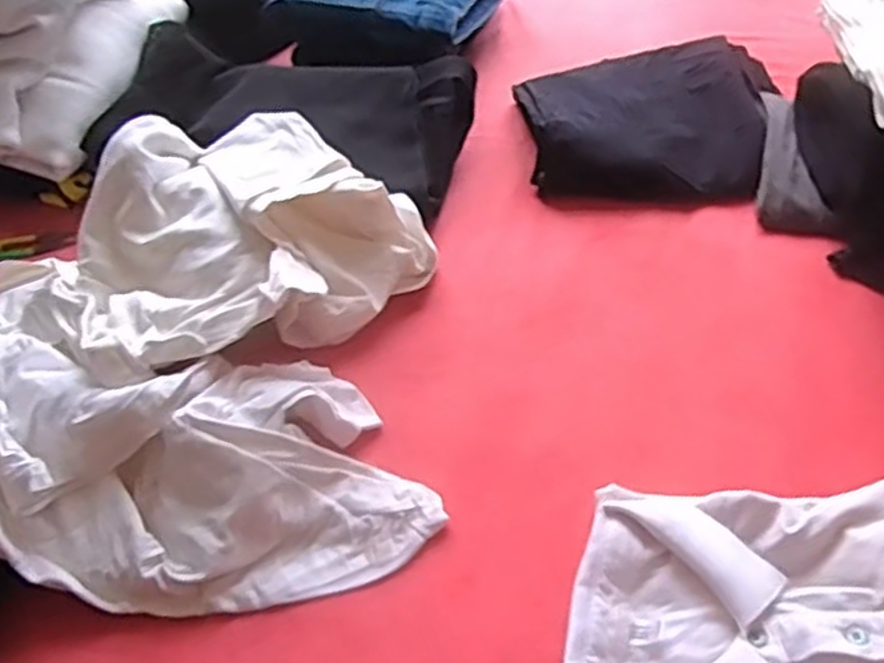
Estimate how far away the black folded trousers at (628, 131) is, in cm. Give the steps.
Edge pixels: (531, 138), (776, 86)
Real span ≈ 24.9 cm
Apparent span = √((776 - 531)² + (138 - 86)²) = 250 px
Focal length ≈ 860 px
Depth = focal length · real span / apparent span = 860 · 24.9 / 250 = 85.7 cm
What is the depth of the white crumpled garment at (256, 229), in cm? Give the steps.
Edge pixels: (78, 245), (436, 247)
Real span ≈ 30.3 cm
Apparent span = √((436 - 78)² + (247 - 245)²) = 358 px
Depth = focal length · real span / apparent span = 860 · 30.3 / 358 = 72.8 cm
